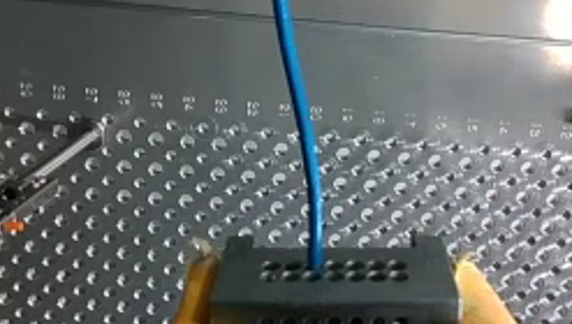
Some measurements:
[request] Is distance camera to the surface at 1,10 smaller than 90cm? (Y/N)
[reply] Y
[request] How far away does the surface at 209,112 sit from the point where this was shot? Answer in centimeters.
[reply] around 44.3cm
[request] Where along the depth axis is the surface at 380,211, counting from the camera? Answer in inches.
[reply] around 18.0in
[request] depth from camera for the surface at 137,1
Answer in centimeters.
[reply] around 42.6cm
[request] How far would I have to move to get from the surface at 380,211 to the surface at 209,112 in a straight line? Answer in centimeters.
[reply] around 12.8cm
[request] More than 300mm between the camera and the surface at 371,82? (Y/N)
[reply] Y
